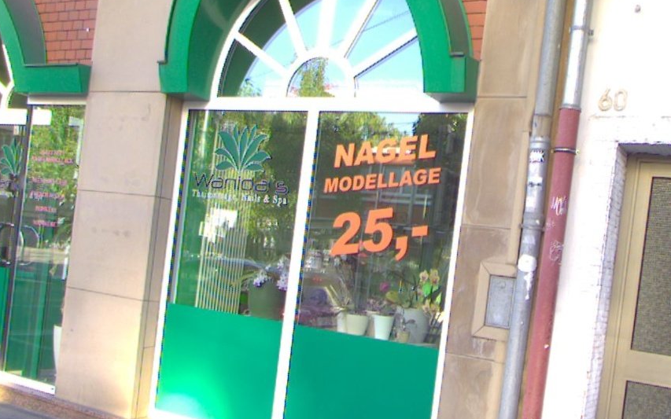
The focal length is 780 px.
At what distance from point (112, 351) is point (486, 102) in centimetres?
323

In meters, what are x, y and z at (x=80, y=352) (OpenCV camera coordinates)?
(-1.91, 1.05, 5.98)

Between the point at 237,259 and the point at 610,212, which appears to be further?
the point at 237,259

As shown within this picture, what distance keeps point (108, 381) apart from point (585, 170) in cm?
369

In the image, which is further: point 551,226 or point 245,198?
point 245,198

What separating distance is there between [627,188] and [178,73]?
123 inches

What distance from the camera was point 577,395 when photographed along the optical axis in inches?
160

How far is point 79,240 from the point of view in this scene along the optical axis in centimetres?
613

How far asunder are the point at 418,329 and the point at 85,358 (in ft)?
8.43

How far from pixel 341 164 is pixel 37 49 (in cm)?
301

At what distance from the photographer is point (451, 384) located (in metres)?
4.40

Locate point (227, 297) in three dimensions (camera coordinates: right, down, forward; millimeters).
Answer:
(-842, 680, 6214)

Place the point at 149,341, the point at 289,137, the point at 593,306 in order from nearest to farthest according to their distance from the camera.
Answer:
the point at 593,306
the point at 149,341
the point at 289,137

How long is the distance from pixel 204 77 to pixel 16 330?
276 centimetres

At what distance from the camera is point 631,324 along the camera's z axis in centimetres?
420

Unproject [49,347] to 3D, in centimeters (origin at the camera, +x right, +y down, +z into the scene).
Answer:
(-248, 118, 698)

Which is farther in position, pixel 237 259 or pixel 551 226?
pixel 237 259

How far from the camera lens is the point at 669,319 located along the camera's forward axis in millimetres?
4116

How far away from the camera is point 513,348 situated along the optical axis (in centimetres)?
419

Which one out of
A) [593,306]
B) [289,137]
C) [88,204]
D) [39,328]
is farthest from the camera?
[289,137]

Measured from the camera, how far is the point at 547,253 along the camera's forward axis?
4.09 meters

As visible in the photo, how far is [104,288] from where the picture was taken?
232 inches

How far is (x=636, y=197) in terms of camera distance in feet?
14.1
